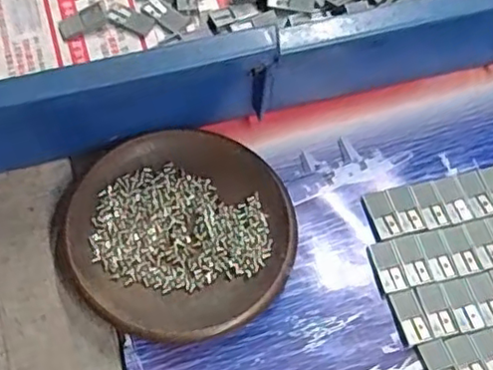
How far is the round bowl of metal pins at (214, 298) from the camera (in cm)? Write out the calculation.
Edges: (56, 236), (298, 236)
True size ≈ 12.3 cm
Size in the image = 298 - 56 = 242 px
Focal length ≈ 610 px
Distance from the camera = focal length × true size / size in the image = 610 × 12.3 / 242 = 31.0 cm
